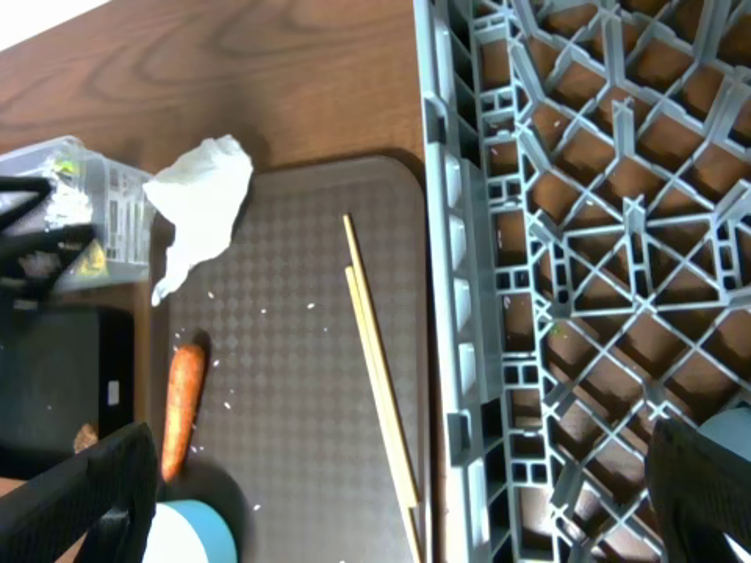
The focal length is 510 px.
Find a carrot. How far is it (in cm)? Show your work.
Position in the image: (188, 358)
Opposite edges: (168, 481), (191, 344)
Apparent span = sqrt((191 - 168)^2 + (481 - 344)^2) = 139 px
Real span: about 13.8 cm
Distance = focal length * real span / apparent span = 510 * 13.8 / 139 = 50.6 cm
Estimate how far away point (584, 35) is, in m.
0.354
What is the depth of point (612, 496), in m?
0.333
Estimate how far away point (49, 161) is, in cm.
47.7
